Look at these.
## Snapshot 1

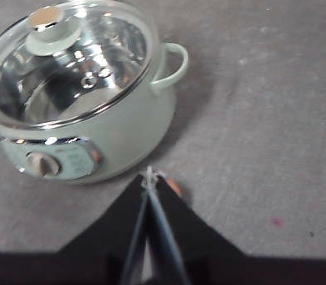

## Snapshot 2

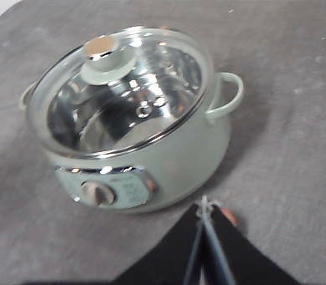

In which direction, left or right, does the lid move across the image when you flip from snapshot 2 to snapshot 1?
Left.

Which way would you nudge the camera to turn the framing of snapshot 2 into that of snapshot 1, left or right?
Right.

